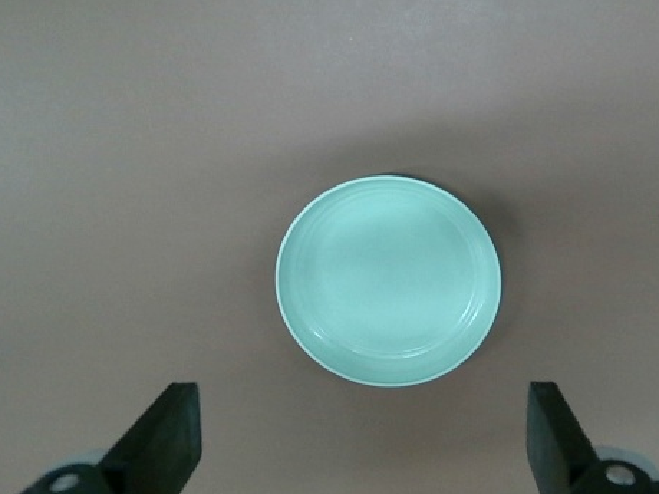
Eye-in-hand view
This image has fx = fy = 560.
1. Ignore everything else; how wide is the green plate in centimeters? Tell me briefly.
Around 19.5 cm, I'd say.
